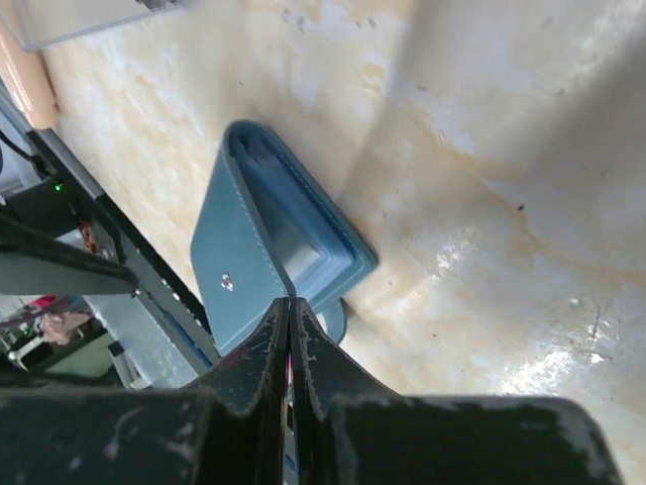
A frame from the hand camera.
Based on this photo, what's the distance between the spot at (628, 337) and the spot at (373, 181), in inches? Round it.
3 inches
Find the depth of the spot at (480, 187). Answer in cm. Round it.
12 centimeters
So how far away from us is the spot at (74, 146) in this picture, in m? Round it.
0.41 meters
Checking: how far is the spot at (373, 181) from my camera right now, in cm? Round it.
15 centimeters
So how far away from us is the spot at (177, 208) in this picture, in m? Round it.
0.29 meters
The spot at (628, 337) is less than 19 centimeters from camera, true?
yes
